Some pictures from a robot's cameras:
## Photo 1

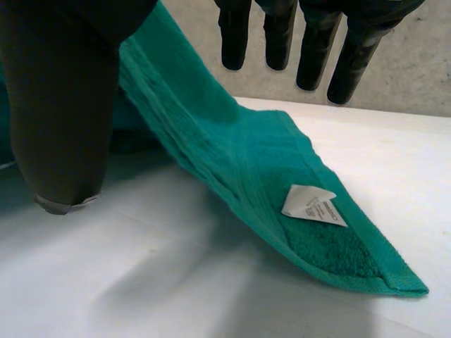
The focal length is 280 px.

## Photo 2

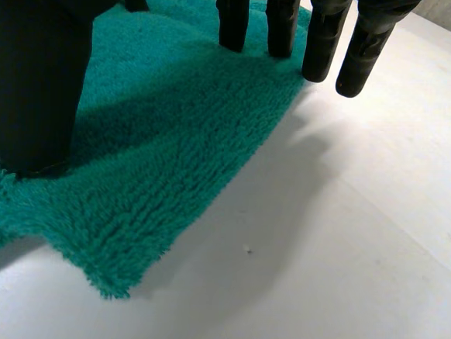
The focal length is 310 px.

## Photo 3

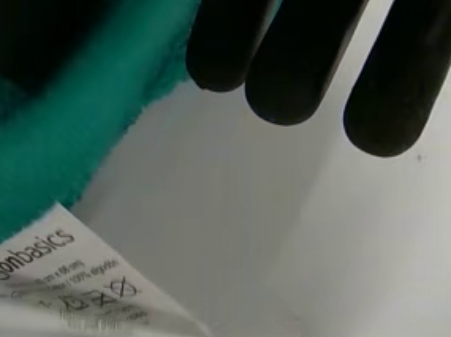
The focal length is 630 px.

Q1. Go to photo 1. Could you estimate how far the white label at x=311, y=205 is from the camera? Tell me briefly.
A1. Maybe 18.9 cm.

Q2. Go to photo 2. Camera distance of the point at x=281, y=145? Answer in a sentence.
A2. The camera is 17.2 cm from the point at x=281, y=145.

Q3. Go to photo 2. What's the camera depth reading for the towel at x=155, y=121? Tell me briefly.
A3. 14.5 cm from the camera.

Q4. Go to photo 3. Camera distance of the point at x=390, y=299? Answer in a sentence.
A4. Its depth is about 19.6 cm.

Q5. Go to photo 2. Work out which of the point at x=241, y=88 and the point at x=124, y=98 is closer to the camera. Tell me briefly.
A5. Should be the point at x=124, y=98.

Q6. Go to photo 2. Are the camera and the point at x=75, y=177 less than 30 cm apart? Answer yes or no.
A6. Yes

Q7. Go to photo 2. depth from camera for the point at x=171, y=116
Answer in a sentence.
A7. The camera is 14.9 cm from the point at x=171, y=116.

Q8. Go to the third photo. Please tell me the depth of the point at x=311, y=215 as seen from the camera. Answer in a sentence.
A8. I'd say 19.5 cm.

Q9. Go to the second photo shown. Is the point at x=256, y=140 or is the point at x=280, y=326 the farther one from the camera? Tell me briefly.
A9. The point at x=256, y=140.

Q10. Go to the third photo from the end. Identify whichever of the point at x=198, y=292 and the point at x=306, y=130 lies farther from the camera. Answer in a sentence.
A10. The point at x=306, y=130 is the more distant one.

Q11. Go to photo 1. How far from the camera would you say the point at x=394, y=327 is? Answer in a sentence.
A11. The depth is 11.6 cm.

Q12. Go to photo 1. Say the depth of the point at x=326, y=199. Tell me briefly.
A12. Looks like 19.6 cm.

